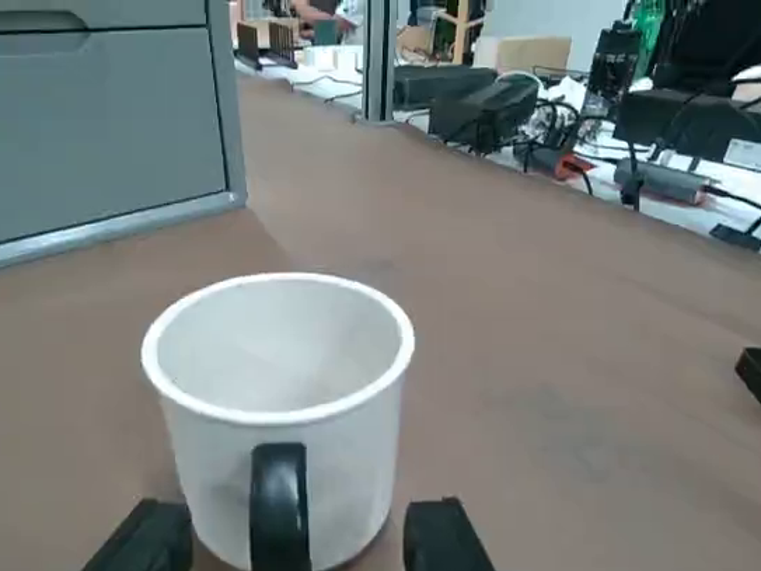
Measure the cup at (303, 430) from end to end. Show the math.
Actual size ≈ 11.8 cm
Endpoints: (254, 275), (345, 561)
Size in pixels = sqrt((345 - 254)^2 + (561 - 275)^2) = 300 px
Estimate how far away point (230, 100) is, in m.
0.506
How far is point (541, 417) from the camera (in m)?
0.282
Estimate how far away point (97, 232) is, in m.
0.475
